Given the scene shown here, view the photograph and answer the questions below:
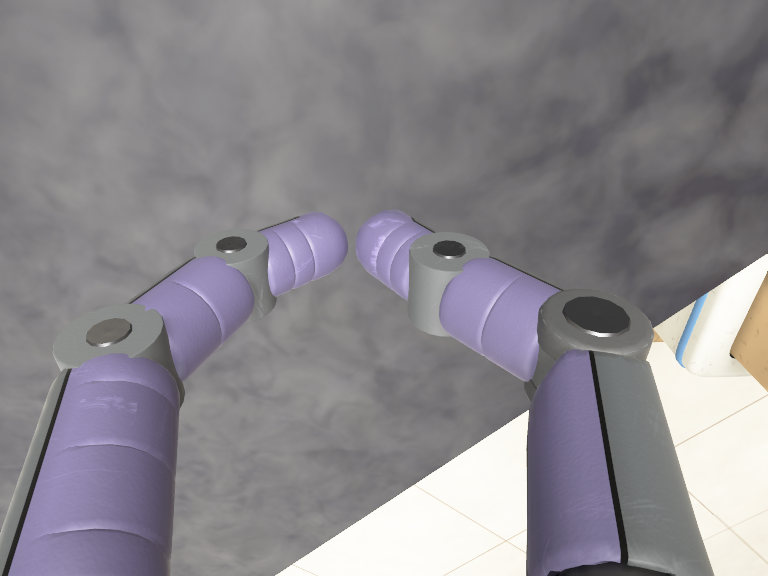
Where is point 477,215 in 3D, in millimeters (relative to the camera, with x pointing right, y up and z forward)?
(55, 43, 305)

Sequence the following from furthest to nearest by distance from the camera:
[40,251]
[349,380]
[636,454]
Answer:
1. [349,380]
2. [40,251]
3. [636,454]

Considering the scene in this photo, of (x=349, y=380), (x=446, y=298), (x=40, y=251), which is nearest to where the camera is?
(x=446, y=298)

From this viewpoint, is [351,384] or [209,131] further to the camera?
[351,384]

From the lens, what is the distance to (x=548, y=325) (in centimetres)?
8.9

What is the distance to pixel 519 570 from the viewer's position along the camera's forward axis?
201.1cm

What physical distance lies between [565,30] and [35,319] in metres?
0.345

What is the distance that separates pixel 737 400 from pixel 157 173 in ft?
5.863

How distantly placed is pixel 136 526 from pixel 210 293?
1.91 inches

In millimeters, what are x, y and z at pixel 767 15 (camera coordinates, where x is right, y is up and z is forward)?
(189, 134, 255)

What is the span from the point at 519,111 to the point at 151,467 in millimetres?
255

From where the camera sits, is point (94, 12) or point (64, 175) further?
point (64, 175)

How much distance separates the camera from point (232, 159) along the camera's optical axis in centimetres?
27.7

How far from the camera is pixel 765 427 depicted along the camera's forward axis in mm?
1636

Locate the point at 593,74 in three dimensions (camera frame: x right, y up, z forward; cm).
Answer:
(10.7, 10.9, 26.5)

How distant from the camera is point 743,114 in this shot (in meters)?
0.282

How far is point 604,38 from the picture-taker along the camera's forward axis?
25.6 centimetres

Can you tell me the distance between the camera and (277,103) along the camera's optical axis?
26.3 centimetres

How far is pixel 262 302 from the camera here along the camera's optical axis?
118 mm

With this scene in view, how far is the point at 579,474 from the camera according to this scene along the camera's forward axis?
0.215ft

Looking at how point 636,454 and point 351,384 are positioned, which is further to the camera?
point 351,384

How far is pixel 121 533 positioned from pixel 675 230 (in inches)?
13.35

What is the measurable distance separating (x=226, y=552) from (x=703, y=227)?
46.7 centimetres
